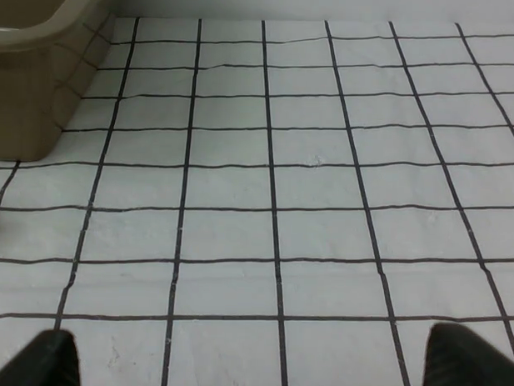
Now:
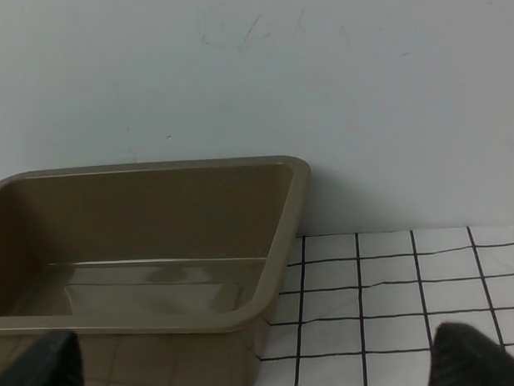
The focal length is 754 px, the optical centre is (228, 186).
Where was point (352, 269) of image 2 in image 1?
[190, 51]
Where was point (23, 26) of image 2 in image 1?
out of view
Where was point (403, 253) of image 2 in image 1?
[250, 40]
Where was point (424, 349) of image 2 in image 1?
[261, 128]
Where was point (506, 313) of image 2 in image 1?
[357, 100]
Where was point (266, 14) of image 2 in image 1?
out of view
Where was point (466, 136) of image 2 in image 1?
out of view
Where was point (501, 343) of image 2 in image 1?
[348, 126]
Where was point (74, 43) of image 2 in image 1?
out of view
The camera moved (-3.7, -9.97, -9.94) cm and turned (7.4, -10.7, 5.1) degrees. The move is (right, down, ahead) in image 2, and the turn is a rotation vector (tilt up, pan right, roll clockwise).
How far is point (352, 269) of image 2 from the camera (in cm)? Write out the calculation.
Same point in image 1: (190, 51)
Lens distortion: small
With the camera's turn undone = (190, 51) rotated by (-7.4, 10.7, -5.1) degrees = (324, 147)
Parallax in y = 147 - 269 = -122 px
Pixels from centre = 147 - 186 = -39 px
Depth = (focal length * move down - pixels from centre * move ahead) / parallax = (754 * (-9.97) - (-39) * (-9.94)) / (-122) = (-7517.38 - 387.66) / (-122) = -7905.04 / (-122) = 64.8 cm
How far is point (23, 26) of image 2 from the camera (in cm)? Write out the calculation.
Same point in image 1: out of view, so can't triangulate
Depth by eye ~ 65.8 cm
